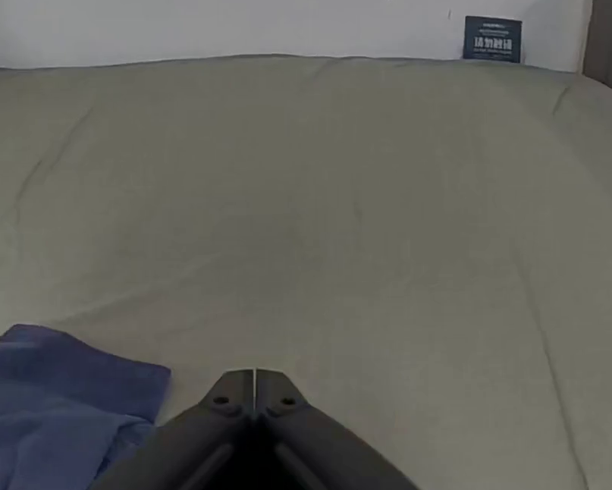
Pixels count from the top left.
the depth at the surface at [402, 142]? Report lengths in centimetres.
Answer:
62.6 cm
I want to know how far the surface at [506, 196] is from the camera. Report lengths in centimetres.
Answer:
50.9 cm
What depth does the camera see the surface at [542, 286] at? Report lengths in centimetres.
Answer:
38.8 cm
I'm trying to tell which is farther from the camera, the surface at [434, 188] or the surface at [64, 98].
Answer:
the surface at [64, 98]
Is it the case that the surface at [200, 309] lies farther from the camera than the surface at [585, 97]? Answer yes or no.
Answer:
no
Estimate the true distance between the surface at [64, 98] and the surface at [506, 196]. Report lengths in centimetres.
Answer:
87.7 cm
